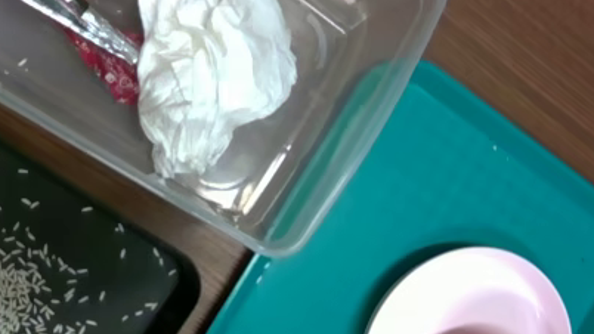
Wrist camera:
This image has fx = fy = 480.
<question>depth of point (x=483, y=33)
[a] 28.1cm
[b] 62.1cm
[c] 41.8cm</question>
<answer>c</answer>
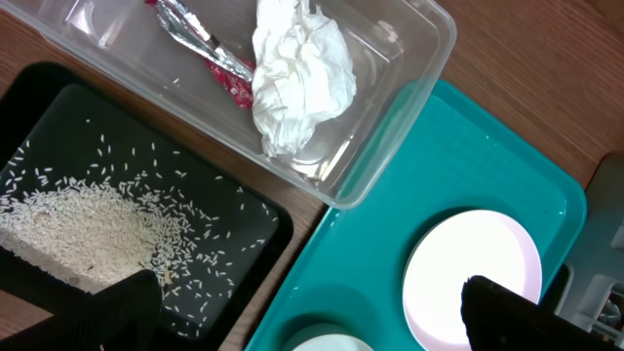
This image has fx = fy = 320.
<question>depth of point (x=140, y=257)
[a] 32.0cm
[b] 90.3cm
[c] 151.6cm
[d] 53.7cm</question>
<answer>a</answer>
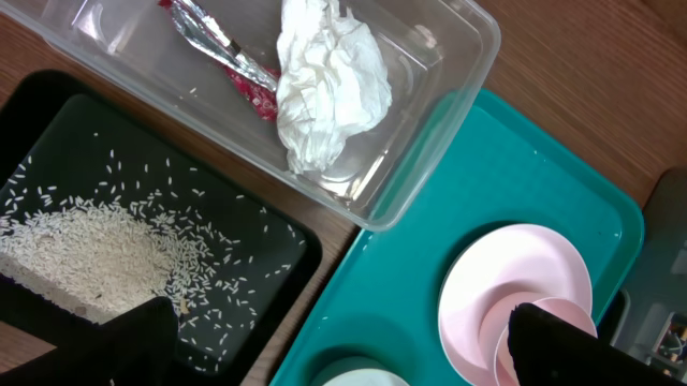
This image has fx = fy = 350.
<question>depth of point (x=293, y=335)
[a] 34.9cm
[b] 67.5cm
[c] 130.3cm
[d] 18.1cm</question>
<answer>a</answer>
